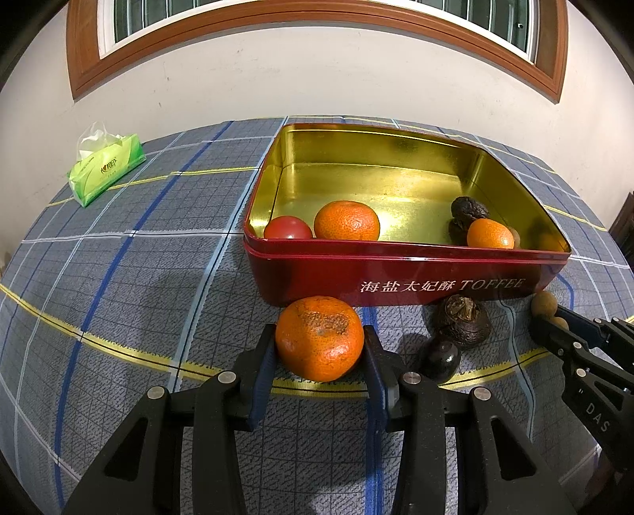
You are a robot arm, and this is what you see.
<question>Depth of the smaller mandarin located at column 490, row 234 minus depth of the blemished mandarin located at column 319, row 337?</question>
<answer>The smaller mandarin located at column 490, row 234 is farther from the camera than the blemished mandarin located at column 319, row 337 by 4.7 cm.</answer>
<question>What is the distance between the camera and the red toffee tin located at column 396, row 273?</question>
<answer>The red toffee tin located at column 396, row 273 has a depth from the camera of 11.6 cm.</answer>
<question>Where along the depth axis is the tomato located at column 287, row 229, counting from the camera?</question>
<answer>The distance from the camera to the tomato located at column 287, row 229 is 14.2 cm.</answer>
<question>How far into the scene is the wrinkled dark fruit located at column 469, row 209, counting from the camera?</question>
<answer>The range from the camera to the wrinkled dark fruit located at column 469, row 209 is 16.9 cm.</answer>
<question>distance camera the point at column 207, row 294</question>
<answer>The point at column 207, row 294 is at a depth of 14.4 cm.</answer>
<question>how far apart the blemished mandarin located at column 319, row 337 and the glossy dark round fruit located at column 440, row 358</question>
<answer>Measured in 3D, the distance from the blemished mandarin located at column 319, row 337 to the glossy dark round fruit located at column 440, row 358 is 6.0 cm.</answer>
